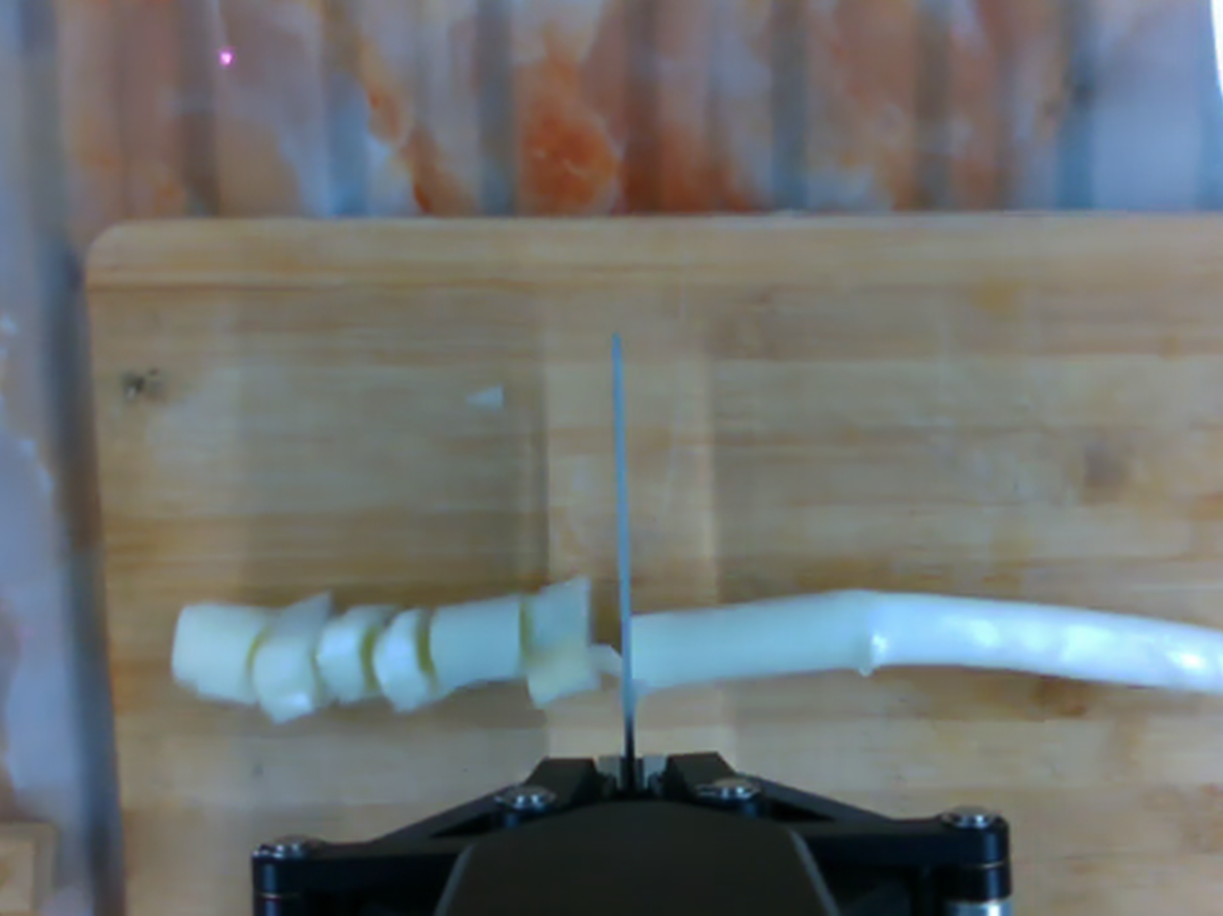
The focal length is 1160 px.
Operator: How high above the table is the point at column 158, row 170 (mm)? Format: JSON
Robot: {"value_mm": 0}
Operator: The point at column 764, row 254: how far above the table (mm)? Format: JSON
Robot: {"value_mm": 17}
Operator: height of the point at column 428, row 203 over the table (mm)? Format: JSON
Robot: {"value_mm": 0}
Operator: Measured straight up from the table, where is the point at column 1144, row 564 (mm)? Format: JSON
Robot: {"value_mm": 18}
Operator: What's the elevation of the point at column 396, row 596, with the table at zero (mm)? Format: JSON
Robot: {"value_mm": 18}
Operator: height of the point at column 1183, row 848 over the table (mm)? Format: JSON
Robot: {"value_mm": 17}
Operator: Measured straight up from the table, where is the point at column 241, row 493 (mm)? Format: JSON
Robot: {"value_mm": 18}
